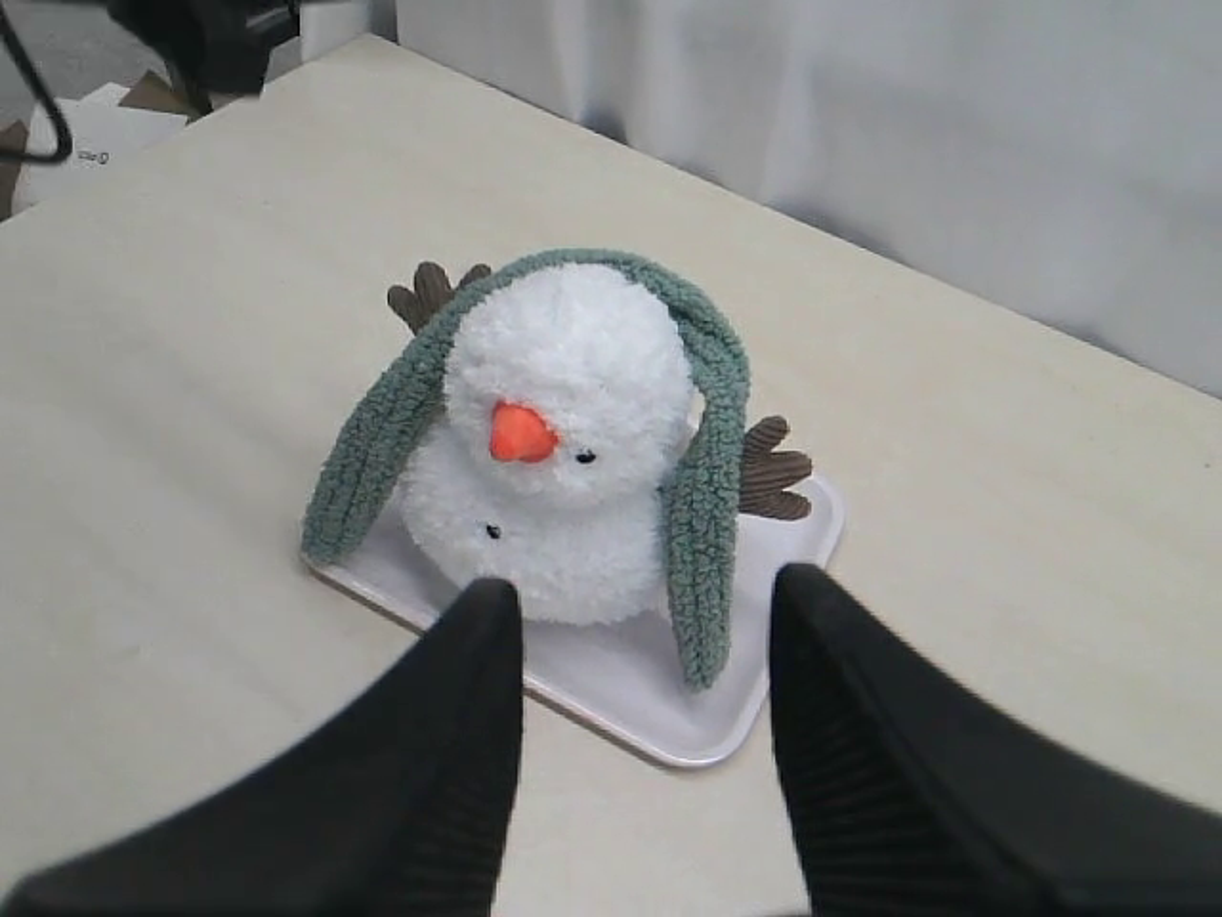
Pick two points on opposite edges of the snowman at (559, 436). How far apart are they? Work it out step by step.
True span: about 18.5 cm
Opposite edges: (383, 377), (797, 517)
Span in the image = sqrt((797 - 383)^2 + (517 - 377)^2) = 437 px
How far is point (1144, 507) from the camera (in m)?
0.560
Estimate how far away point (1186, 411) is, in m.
0.613
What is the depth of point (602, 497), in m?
0.371
